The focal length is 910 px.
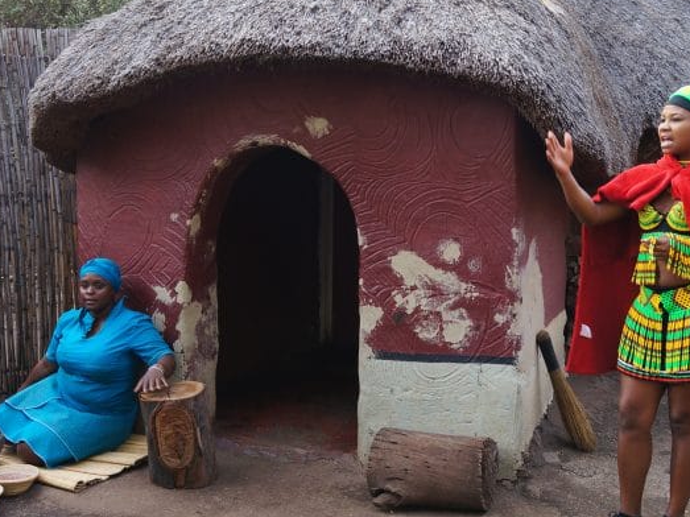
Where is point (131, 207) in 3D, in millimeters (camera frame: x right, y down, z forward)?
(-1103, -262, 4625)

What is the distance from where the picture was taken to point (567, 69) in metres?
3.88

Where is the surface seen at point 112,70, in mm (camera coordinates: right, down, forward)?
(-1116, -902, 4255)

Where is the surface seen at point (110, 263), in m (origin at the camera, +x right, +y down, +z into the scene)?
(-1.15, 0.02, 4.39)

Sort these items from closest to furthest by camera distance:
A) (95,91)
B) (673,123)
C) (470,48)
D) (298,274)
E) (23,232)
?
(673,123)
(470,48)
(95,91)
(23,232)
(298,274)

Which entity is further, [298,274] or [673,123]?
[298,274]

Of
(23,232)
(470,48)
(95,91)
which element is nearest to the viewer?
(470,48)

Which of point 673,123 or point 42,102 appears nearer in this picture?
point 673,123

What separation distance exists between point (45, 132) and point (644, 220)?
9.84 ft

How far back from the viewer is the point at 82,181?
4851 millimetres

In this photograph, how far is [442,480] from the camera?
3.78 meters

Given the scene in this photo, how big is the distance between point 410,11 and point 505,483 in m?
2.09

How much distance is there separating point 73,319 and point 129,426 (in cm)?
60

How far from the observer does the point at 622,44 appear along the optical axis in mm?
5021

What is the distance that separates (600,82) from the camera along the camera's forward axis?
437cm

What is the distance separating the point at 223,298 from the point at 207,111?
1.74 meters

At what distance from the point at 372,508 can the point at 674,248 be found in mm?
1670

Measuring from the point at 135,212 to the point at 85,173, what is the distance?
0.45 metres

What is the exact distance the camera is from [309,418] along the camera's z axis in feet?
16.8

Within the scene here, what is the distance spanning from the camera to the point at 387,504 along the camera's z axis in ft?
12.7

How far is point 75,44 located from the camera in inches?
186

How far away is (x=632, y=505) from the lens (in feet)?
11.2

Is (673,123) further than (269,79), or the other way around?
(269,79)
